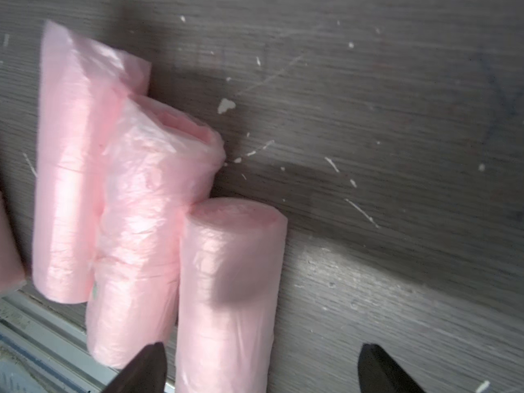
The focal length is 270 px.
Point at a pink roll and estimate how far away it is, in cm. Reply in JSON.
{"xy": [89, 75], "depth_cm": 12.3}
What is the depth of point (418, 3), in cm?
10.8
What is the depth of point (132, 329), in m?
0.15
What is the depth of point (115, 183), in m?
0.13
